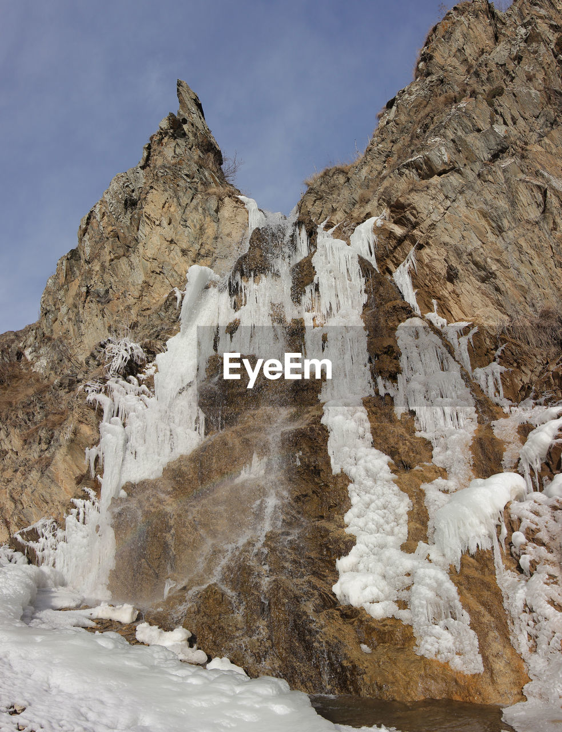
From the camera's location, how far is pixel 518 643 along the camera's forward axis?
25.2ft

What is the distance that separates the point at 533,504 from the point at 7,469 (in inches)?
621

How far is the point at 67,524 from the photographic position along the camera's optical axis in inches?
533

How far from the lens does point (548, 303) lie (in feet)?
46.0

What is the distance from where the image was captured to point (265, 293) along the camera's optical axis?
17.1 metres

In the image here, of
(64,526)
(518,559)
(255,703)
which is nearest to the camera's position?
(255,703)

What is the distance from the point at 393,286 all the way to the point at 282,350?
418 cm

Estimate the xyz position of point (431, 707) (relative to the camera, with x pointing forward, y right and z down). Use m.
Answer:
(7.00, 2.18, 4.94)

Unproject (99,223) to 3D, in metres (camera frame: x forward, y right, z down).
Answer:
(22.81, -8.54, -6.72)

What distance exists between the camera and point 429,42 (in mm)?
24531

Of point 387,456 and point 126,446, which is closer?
point 387,456

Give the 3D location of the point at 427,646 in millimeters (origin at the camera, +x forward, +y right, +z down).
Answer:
(7777, 2361, 4506)

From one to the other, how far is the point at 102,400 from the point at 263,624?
8.47 m

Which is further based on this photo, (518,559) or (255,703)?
(518,559)

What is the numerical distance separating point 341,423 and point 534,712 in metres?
6.65

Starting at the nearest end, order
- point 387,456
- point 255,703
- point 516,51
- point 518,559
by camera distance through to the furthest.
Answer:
point 255,703 < point 518,559 < point 387,456 < point 516,51

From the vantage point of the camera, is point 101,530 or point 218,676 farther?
point 101,530

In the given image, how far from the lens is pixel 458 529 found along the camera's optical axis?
894 cm

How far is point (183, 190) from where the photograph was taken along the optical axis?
2167 cm

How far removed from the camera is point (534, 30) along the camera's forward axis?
57.0 ft

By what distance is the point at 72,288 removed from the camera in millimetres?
23688

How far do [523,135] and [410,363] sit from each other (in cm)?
915

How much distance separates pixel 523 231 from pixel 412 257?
3.42 meters
